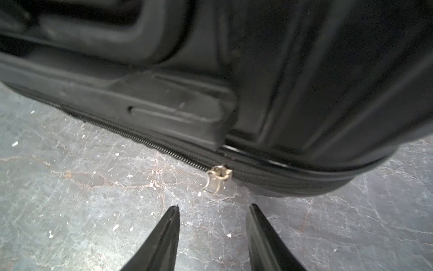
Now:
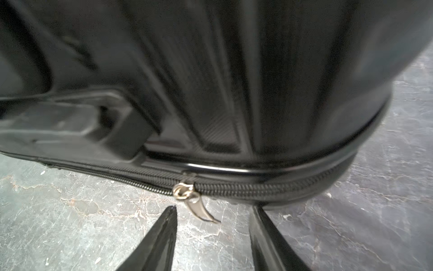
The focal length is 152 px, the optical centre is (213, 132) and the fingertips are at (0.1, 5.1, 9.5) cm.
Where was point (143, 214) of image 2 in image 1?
[159, 184]
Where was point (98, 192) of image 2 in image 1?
[101, 165]
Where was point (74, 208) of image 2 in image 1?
[72, 181]
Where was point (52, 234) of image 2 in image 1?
[50, 207]
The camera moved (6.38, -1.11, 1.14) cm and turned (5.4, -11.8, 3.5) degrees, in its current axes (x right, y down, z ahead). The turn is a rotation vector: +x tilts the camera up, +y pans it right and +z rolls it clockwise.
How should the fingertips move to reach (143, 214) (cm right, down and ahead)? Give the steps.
Same point in image 1: (159, 184)
Lens distortion: small
With the camera's turn undone = (159, 184) rotated by (-5.4, 11.8, -3.5) degrees = (195, 200)
Parallax in x = 195 - 143 = 52 px
Pixels from centre = 195 - 213 = -18 px
Depth = (focal length * move right - pixels from centre * move ahead) / parallax = (152 * 6.38 - (-18) * 1.14) / 52 = (969.76 - (-20.52)) / 52 = 990.28 / 52 = 19.0 cm
Right of the camera: about -8.8 cm
Down from the camera: about 9.6 cm
From the fingertips = (right, down, depth) - fingertips = (-8.8, 9.6, 19.0) - (0.1, 5.1, 9.5) = (-8.9, 4.5, 9.5) cm
Is that point where the fingertips would close? no
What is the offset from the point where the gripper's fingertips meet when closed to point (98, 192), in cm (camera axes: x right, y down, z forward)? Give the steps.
Same point in image 1: (101, 165)
Lens distortion: small
With the camera's turn undone = (101, 165) rotated by (-5.4, 11.8, -3.5) degrees = (144, 181)
Parallax in x = 144 - 98 = 46 px
Pixels from centre = 144 - 213 = -69 px
Depth = (focal length * move right - pixels from centre * move ahead) / parallax = (152 * 6.38 - (-69) * 1.14) / 46 = (969.76 - (-78.66)) / 46 = 1048.42 / 46 = 22.8 cm
Right of the camera: about -17.3 cm
Down from the camera: about 8.4 cm
From the fingertips = (right, down, depth) - fingertips = (-17.3, 8.4, 22.8) - (0.1, 5.1, 9.5) = (-17.4, 3.3, 13.3) cm
Is that point where the fingertips would close? no
